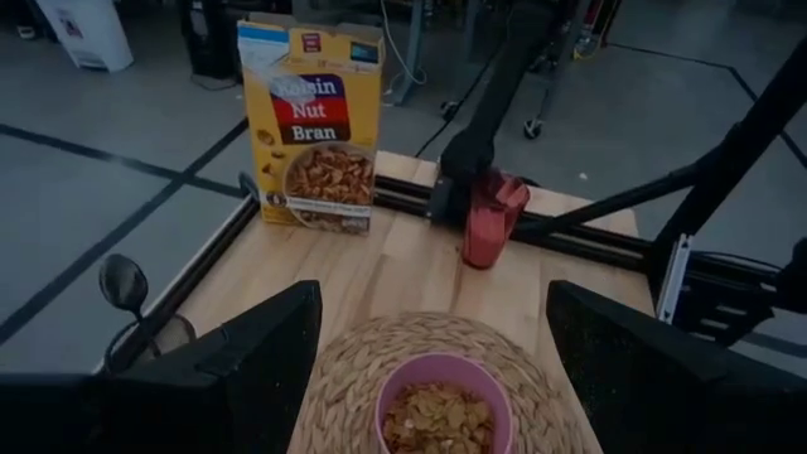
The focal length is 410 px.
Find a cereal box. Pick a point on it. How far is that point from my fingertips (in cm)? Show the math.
Where the fingertips would meet: at (444, 301), depth ≈ 11.0 cm
Cereal box: at (312, 63), depth ≈ 57.1 cm
Ahead = object depth - fingertip depth = 57.1 - 11.0 = 46.1 cm
Right of the fingertips ≈ -14.2 cm
Down from the fingertips ≈ -25.3 cm
Distance = √(ahead² + right² + down²) = √(46.1² + (-14.2)² + (-25.3)²) = 54.5 cm
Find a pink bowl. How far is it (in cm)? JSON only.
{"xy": [430, 367], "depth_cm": 50.4}
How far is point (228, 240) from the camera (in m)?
0.709
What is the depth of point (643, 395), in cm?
7.2
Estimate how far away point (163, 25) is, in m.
3.744
